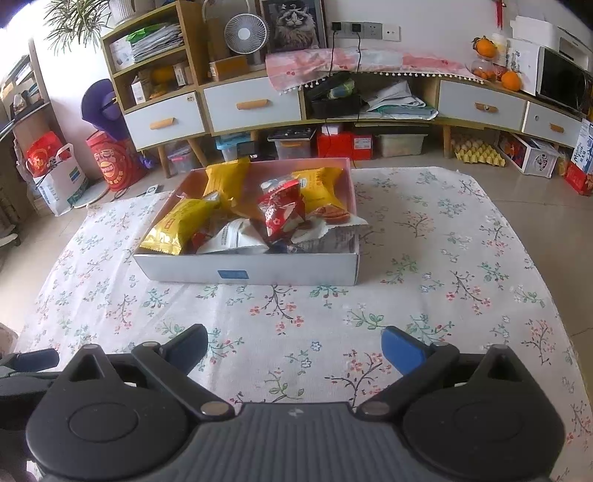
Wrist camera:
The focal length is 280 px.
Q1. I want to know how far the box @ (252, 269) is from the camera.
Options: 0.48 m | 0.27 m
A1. 0.27 m

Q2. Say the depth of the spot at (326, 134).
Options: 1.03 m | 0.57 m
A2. 1.03 m

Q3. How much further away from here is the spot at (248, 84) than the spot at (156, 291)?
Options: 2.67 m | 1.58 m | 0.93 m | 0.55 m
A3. 0.55 m

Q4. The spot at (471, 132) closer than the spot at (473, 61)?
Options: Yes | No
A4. No

